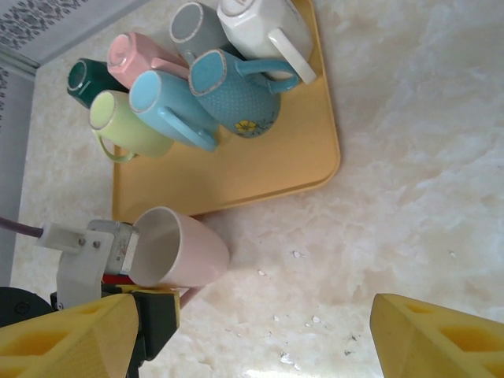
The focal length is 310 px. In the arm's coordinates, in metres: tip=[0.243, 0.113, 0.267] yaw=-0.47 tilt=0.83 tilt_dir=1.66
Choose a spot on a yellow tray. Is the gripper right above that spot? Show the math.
Yellow tray: at (260, 165)
Going straight down, the gripper lands at: (381, 276)
Offset right in the image ≈ -0.134 m
Offset up in the image ≈ 0.137 m
Image right, in the arm's axes = (cos(yaw), sin(yaw)) = (cos(-0.47), sin(-0.47)) = (0.892, -0.453)
Image up, in the arm's axes = (-sin(yaw), cos(yaw)) = (0.453, 0.892)
Move = offset right · image right + offset up · image up = -0.134 · (0.892, -0.453) + 0.137 · (0.453, 0.892) = (-0.057, 0.183) m
Goal = tip + move = (0.243, 0.113) + (-0.057, 0.183) = (0.186, 0.296) m
Length of the move = √((-0.057)² + 0.183²) = 0.192 m
Lined up (within 0.02 m)? 0.192 ≥ 0.02, so no
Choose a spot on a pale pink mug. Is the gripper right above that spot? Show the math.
Pale pink mug: at (179, 250)
Going straight down, the gripper lands at: (381, 276)
Offset right in the image ≈ -0.164 m
Offset up in the image ≈ 0.027 m
Image right, in the arm's axes = (cos(yaw), sin(yaw)) = (cos(-0.47), sin(-0.47)) = (0.892, -0.453)
Image up, in the arm's axes = (-sin(yaw), cos(yaw)) = (0.453, 0.892)
Move = offset right · image right + offset up · image up = -0.164 · (0.892, -0.453) + 0.027 · (0.453, 0.892) = (-0.134, 0.098) m
Goal = tip + move = (0.243, 0.113) + (-0.134, 0.098) = (0.109, 0.211) m
Length of the move = √((-0.134)² + 0.098²) = 0.166 m
Lined up (within 0.02 m)? 0.166 ≥ 0.02, so no
